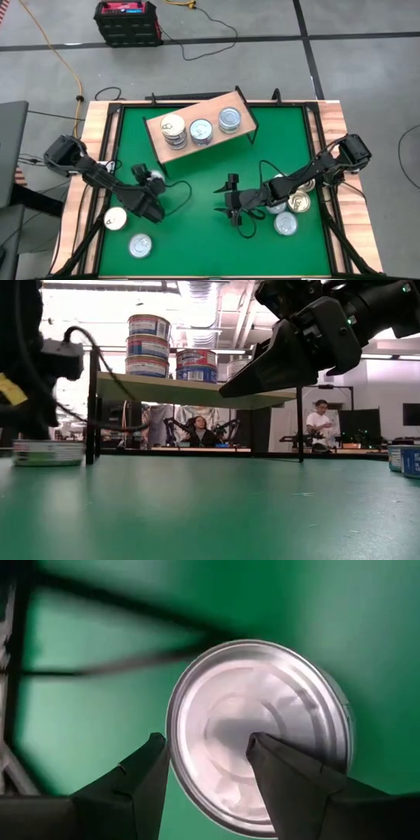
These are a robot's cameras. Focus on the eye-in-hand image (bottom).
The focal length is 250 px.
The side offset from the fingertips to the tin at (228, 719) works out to 0.3 inches right.
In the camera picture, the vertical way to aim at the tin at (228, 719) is up.
